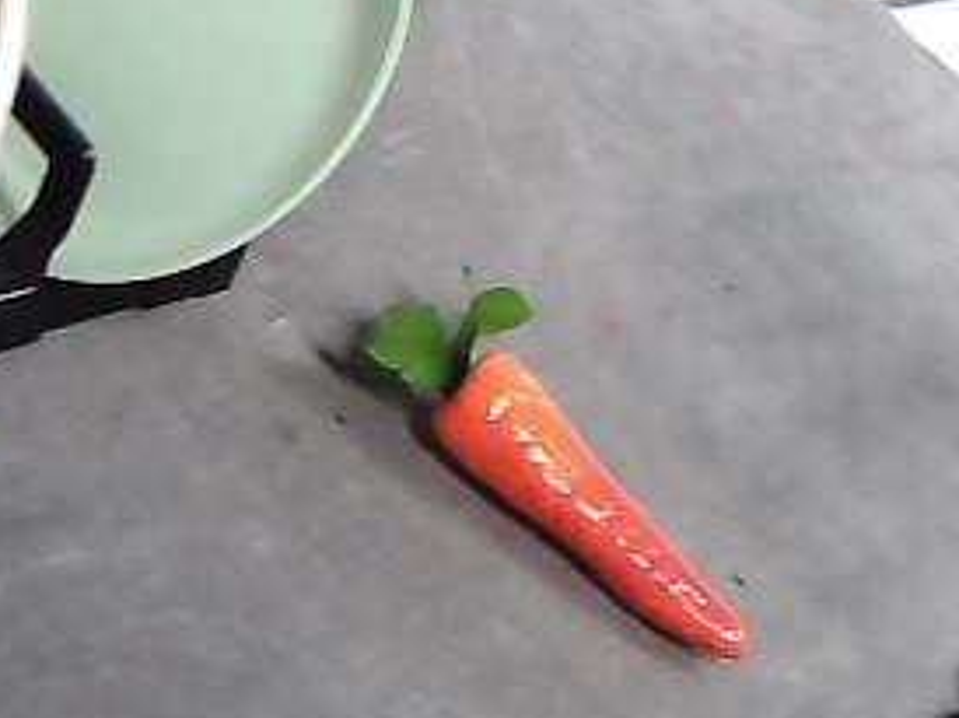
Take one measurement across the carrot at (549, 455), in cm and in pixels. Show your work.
Actual size ≈ 16.6 cm
Edge pixels: (432, 309), (707, 650)
Size in pixels = sqrt((707 - 432)^2 + (650 - 309)^2) = 438 px
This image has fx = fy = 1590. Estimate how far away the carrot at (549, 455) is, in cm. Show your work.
Depth = focal length * actual size / size in pixels = 1590 * 16.6 / 438 = 60.3 cm
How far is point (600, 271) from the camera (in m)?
0.699
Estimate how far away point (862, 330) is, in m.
0.758
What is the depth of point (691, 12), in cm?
91.0
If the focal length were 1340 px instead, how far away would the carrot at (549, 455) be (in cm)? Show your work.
Depth = focal length * actual size / size in pixels = 1340 * 16.6 / 438 = 50.8 cm
